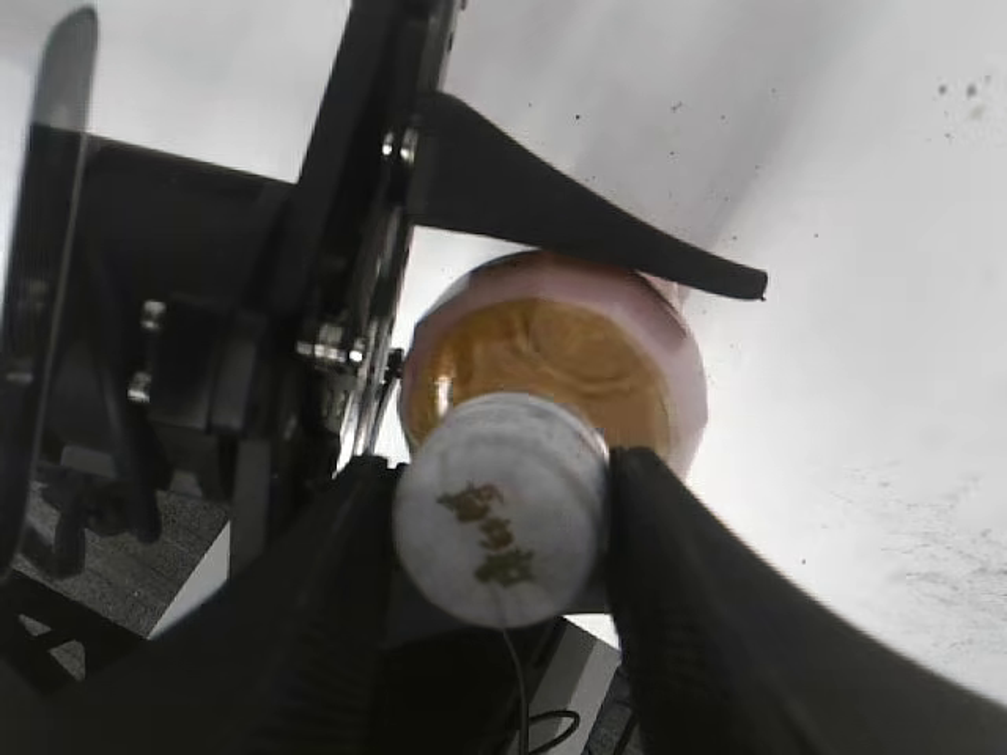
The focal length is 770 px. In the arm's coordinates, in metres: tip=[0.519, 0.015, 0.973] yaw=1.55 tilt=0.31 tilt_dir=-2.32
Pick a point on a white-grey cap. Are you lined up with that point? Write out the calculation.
White-grey cap: at (501, 507)
Going straight down, the gripper lands at: (499, 510)
Error right in the image ≈ 0.005 m
Error up in the image ≈ 0.009 m
Image right, in the arm's axes = (cos(yaw), sin(yaw)) = (cos(1.55), sin(1.55)) = (0.021, 1.000)
Image up, in the arm's axes = (-sin(yaw), cos(yaw)) = (-1.000, 0.021)
Move = error right × image right + error up × image up = 0.005 × (0.021, 1.000) + 0.009 × (-1.000, 0.021) = (-0.009, 0.005) m
New position = tip + move = (0.519, 0.015) + (-0.009, 0.005) = (0.510, 0.020) m
Length of the move = √((-0.009)² + 0.005²) = 0.010 m
Lined up (within 0.02 m)? 0.010 < 0.02, so yes
